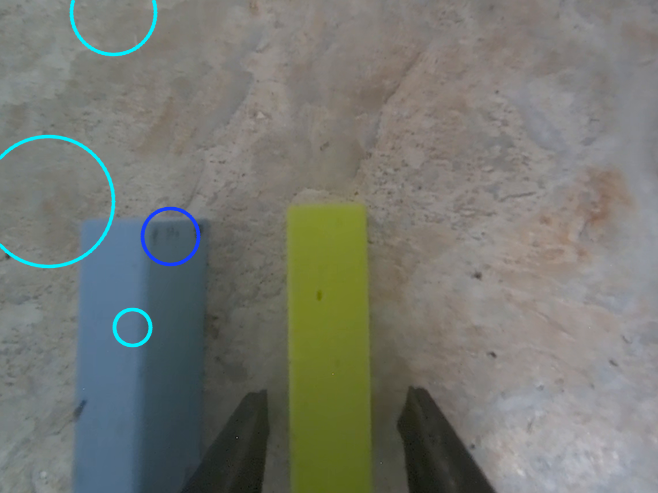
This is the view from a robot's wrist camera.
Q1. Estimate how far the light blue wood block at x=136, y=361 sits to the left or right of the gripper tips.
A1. Close to 1.5 inches left.

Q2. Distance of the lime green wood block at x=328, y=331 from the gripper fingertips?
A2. Estimated at 1.4 inches.

